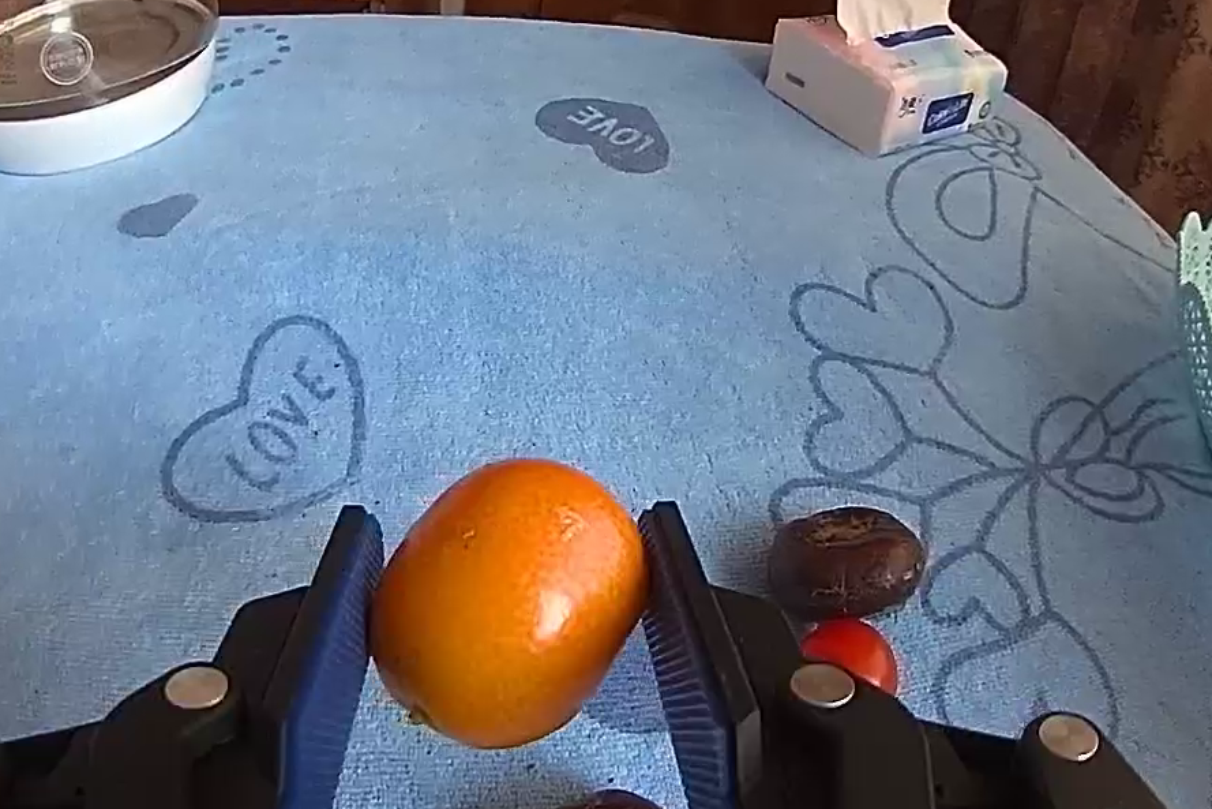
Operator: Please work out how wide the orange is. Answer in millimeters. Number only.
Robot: 32
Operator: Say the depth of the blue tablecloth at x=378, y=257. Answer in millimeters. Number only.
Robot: 307
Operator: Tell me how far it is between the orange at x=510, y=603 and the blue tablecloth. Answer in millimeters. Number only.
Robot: 222
